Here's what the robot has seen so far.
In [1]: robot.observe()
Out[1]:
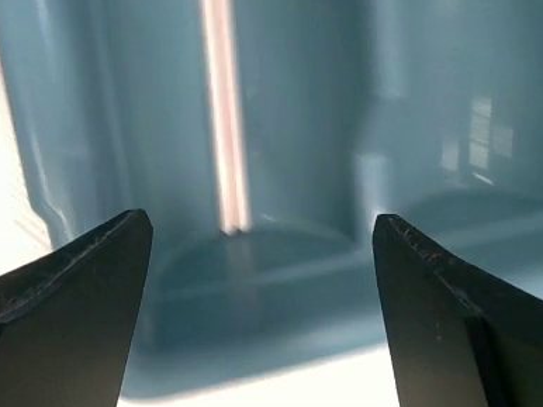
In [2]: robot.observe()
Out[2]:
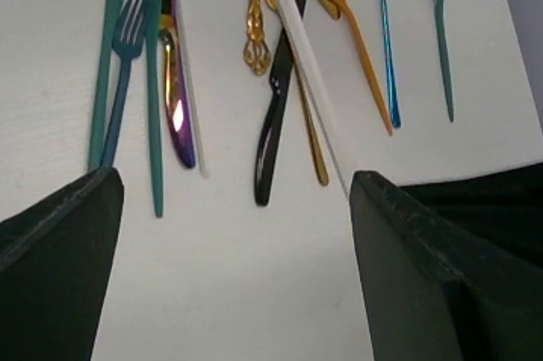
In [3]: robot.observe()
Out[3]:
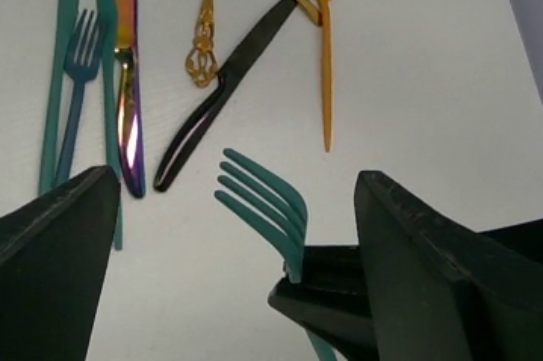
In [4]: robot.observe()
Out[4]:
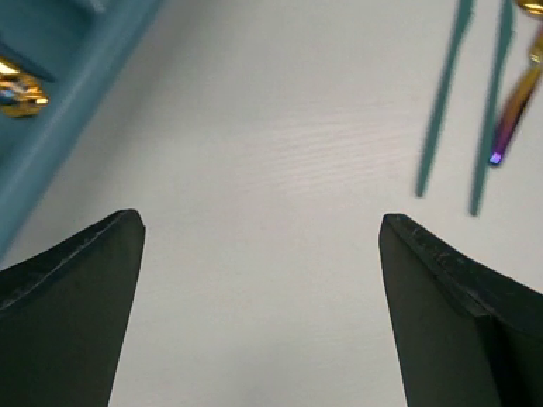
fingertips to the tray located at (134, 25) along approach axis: 5in
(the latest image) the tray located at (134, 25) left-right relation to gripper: left
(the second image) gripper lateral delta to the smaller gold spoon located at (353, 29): 4in to the right
